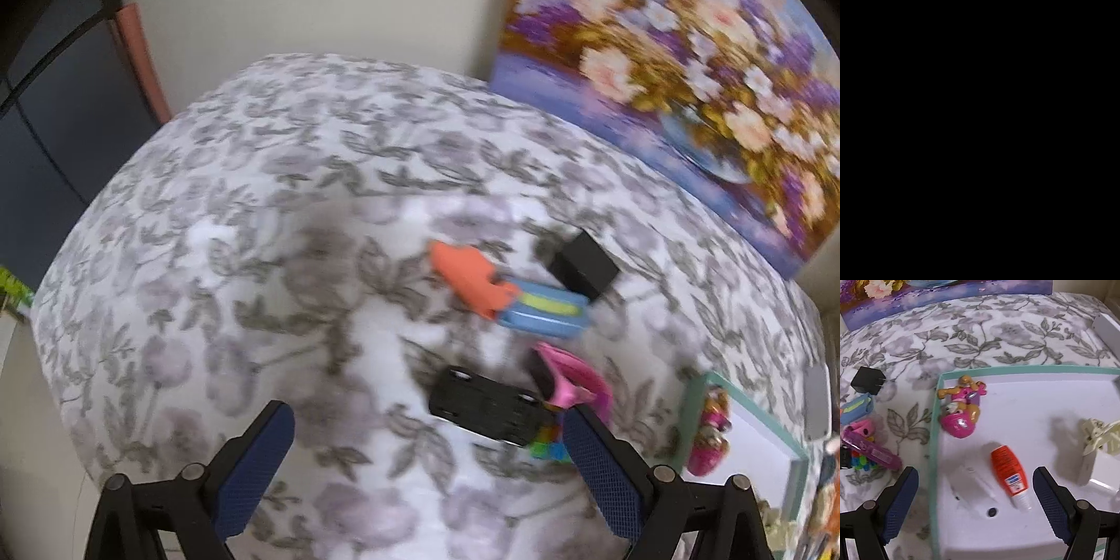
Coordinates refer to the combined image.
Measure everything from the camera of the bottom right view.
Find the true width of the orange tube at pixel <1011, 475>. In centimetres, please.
Best guess: 2.8 centimetres.

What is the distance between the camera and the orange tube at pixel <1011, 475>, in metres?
Its depth is about 0.168 metres.

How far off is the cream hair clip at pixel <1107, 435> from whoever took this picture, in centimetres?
It's roughly 13.4 centimetres from the lens.

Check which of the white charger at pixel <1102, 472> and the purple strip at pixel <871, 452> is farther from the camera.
The purple strip is deeper.

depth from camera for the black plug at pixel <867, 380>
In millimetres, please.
Its depth is about 245 millimetres.

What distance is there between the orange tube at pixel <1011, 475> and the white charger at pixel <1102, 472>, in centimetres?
It's about 9.4 centimetres.

